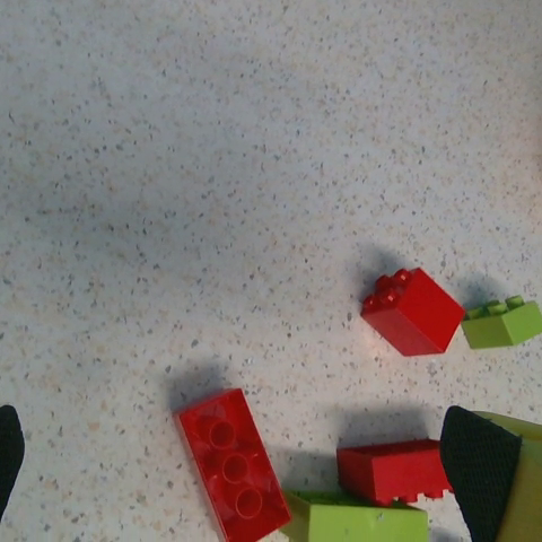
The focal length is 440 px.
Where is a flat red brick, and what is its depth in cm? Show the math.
Pixel: (232, 473)
Endpoints: (202, 481), (267, 454)
Size in pixels = √((267 - 202)² + (481 - 454)²) = 70 px
Real size ≈ 3.2 cm
Distance = focal length × real size / size in pixels = 440 × 3.2 / 70 = 20.1 cm
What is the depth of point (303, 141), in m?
0.279
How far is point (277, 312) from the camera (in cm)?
24.5
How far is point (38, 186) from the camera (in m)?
0.221
